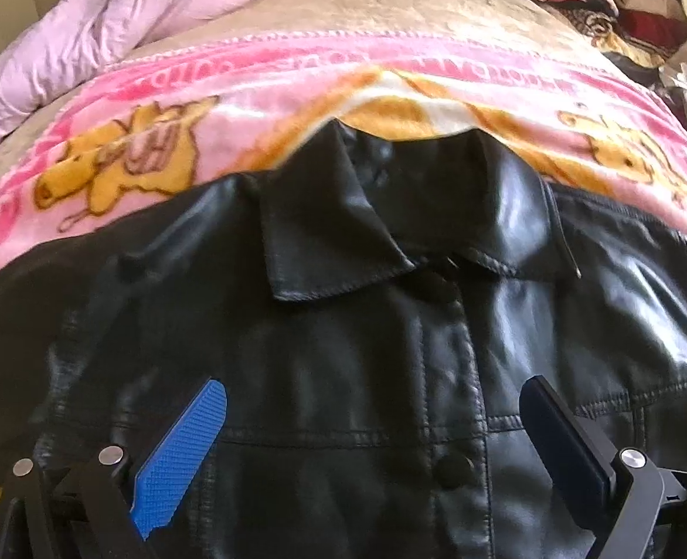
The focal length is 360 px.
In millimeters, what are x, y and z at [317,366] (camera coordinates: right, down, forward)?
(-13, 44, 179)

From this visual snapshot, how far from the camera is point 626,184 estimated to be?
0.260 metres

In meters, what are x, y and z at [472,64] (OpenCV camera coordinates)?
(0.169, -0.292, 0.404)

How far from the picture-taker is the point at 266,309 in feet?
0.635

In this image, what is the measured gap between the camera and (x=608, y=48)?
0.919 m

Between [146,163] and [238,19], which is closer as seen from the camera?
[146,163]

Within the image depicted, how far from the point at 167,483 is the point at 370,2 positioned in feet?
3.126

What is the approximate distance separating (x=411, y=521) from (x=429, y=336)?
9.5 centimetres

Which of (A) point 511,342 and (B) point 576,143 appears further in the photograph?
(B) point 576,143

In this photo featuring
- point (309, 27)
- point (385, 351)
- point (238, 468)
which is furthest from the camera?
point (309, 27)

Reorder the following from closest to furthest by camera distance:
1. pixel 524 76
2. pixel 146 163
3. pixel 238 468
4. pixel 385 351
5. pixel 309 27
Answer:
1. pixel 238 468
2. pixel 385 351
3. pixel 146 163
4. pixel 524 76
5. pixel 309 27

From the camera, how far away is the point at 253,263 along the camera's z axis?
205 millimetres

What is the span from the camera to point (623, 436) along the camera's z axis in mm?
147

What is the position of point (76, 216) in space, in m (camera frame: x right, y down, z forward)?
(-0.244, -0.056, 0.258)

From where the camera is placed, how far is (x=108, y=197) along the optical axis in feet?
0.889

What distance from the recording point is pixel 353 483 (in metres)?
0.148

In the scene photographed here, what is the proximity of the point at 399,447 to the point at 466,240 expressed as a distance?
122mm

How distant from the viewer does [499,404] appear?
16.6 cm

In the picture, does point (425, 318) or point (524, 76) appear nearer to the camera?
point (425, 318)

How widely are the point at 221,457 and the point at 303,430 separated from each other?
43 millimetres

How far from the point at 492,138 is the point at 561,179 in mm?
86

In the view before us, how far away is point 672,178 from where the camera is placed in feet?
0.999
